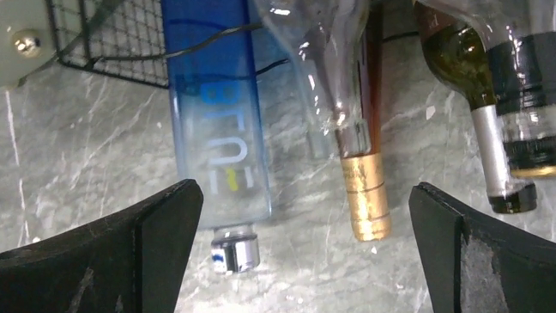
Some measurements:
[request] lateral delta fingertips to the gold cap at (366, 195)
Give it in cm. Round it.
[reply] right 4 cm
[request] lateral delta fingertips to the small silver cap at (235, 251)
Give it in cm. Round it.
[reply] left 5 cm
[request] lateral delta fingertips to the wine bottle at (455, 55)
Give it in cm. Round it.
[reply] right 9 cm
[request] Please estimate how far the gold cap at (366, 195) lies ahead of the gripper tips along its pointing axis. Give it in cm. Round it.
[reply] approx. 6 cm
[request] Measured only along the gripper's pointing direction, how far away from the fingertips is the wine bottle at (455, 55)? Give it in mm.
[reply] approx. 118 mm
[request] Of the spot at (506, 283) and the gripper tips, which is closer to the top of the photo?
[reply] the gripper tips
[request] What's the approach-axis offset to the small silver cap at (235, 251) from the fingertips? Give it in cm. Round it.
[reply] approx. 3 cm
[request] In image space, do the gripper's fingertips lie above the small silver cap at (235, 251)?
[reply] yes
